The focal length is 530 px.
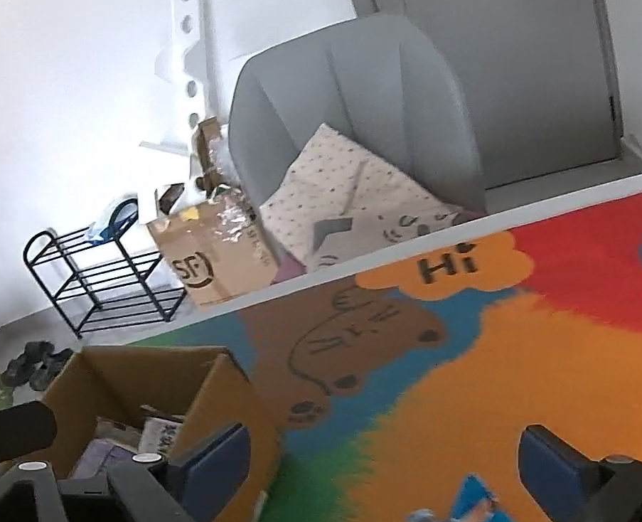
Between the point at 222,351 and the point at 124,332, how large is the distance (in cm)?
202.7

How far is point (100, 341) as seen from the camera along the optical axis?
220.1 cm

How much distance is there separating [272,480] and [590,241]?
0.335 m

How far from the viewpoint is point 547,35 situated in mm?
1689

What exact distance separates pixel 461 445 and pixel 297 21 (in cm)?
173.4

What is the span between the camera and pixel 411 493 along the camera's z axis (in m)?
0.301

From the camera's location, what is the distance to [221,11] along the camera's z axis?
5.680 feet

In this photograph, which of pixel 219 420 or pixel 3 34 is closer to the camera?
pixel 219 420

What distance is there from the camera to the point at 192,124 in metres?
1.846

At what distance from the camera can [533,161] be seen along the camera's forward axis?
1.964 m

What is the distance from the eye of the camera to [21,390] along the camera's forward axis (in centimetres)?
213.4

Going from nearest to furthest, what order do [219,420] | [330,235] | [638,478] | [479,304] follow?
[638,478] → [219,420] → [479,304] → [330,235]

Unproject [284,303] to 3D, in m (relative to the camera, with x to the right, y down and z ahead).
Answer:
(-0.037, 0.042, 0.533)

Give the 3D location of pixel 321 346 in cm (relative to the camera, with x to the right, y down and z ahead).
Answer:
(0.0, 7.3, 45.4)

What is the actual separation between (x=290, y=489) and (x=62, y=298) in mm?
2400

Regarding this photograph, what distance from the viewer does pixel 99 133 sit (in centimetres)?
199.1

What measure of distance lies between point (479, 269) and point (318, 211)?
1.980ft

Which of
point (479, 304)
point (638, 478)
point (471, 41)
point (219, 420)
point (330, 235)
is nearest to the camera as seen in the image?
point (638, 478)

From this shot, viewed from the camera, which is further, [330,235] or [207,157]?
[207,157]

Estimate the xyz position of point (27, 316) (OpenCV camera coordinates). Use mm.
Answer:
(-1598, 267, 2559)

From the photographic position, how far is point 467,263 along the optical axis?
47.4 centimetres

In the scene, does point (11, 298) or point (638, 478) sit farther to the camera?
point (11, 298)

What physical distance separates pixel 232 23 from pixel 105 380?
1660 mm
